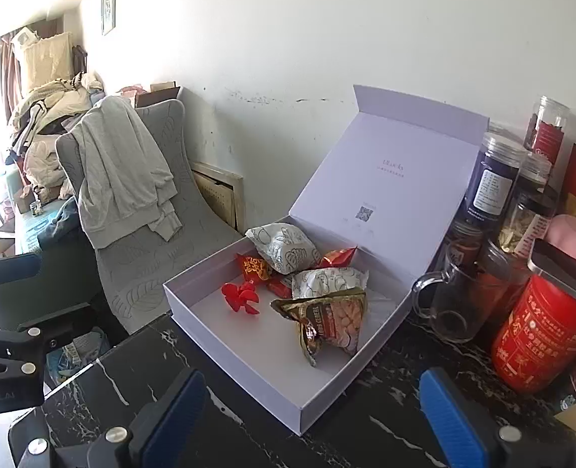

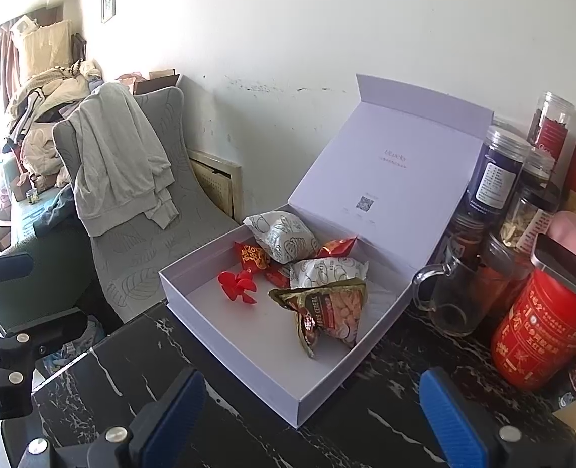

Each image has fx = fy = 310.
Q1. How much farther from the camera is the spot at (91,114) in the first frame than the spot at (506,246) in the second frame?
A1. 0.439m.

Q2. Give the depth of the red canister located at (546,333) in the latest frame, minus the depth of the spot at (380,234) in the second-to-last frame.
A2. -0.176m.

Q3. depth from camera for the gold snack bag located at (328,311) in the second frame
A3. Roughly 0.293m.

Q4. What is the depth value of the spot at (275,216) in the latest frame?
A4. Roughly 0.414m.

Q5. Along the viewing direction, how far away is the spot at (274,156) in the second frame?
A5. Roughly 0.840m.

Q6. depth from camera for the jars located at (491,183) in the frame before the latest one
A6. Roughly 0.309m.

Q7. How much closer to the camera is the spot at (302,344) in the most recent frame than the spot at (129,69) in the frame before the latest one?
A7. 1.011m.

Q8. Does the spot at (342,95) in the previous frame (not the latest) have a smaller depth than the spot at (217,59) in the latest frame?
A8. Yes.

